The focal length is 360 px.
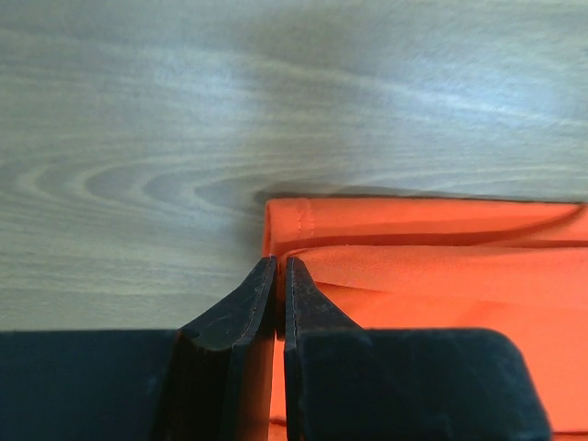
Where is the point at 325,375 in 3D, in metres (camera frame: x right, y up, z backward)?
(0.003, -0.013, -0.031)

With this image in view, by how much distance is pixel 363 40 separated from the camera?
0.148 metres

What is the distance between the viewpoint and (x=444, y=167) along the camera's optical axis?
0.170m

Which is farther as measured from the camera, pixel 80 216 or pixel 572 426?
pixel 572 426

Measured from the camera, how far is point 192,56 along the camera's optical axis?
146 mm

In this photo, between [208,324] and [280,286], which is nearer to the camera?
[208,324]

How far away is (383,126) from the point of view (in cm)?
16.1

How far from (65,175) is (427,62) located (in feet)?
0.549

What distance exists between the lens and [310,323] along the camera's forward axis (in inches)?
3.16

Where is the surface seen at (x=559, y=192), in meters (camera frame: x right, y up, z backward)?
(0.131, 0.017, -0.177)

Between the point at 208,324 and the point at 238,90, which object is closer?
the point at 208,324

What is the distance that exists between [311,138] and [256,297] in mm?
87

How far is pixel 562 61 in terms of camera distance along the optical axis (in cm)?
15.5

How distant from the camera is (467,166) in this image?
17.0cm

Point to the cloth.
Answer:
[280,271]

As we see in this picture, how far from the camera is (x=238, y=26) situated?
0.143m

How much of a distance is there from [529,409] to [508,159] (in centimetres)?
16.8

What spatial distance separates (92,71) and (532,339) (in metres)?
0.269
